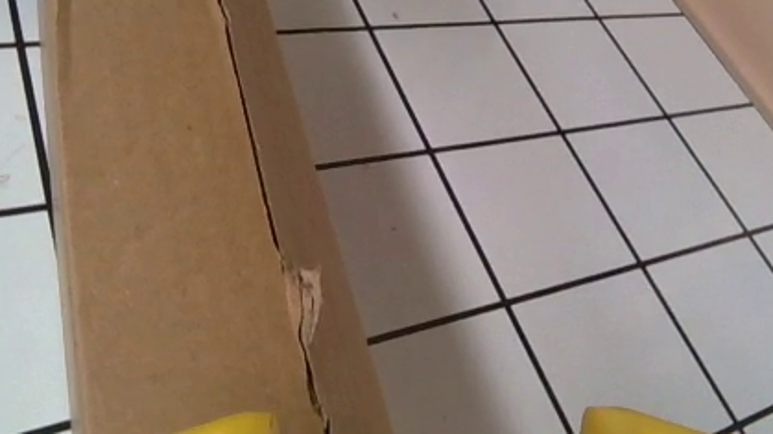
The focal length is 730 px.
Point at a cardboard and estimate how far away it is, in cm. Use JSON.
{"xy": [209, 309], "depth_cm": 15.3}
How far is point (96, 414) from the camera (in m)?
0.133
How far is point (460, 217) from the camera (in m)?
0.404
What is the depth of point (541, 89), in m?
0.492
